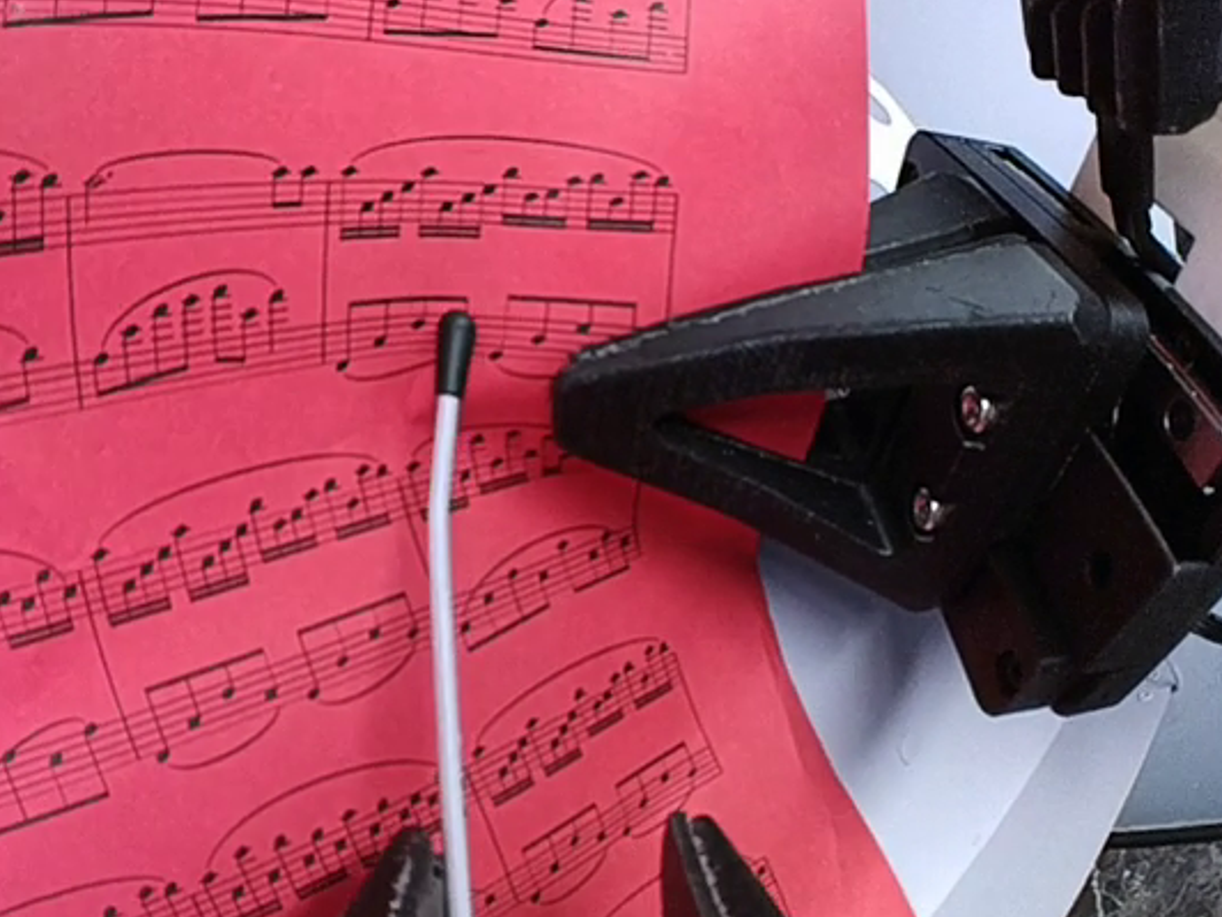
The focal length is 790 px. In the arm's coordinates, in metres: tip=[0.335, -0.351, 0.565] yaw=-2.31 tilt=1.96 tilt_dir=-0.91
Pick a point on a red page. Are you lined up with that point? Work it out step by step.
Red page: pixel (178, 150)
Spot straight below the gripper: (558, 852)
Offset right in the image ≈ -0.004 m
Offset up in the image ≈ -0.012 m (measured in the arm's xy plane; from this camera angle, the point appears above the landing spot)
Image right, in the arm's axes = (cos(yaw), sin(yaw)) = (cos(-2.31), sin(-2.31)) = (-0.674, -0.739)
Image up, in the arm's axes = (-sin(yaw), cos(yaw)) = (0.739, -0.674)
Move = offset right * image right + offset up * image up = -0.004 * (-0.674, -0.739) + (-0.012) * (0.739, -0.674) = (-0.006, 0.011) m
New position = tip + move = (0.335, -0.351) + (-0.006, 0.011) = (0.329, -0.340) m
Length of the move = sqrt((-0.006)^2 + 0.011^2) = 0.013 m
Lined up (within 0.02 m)? 0.013 < 0.02, so yes
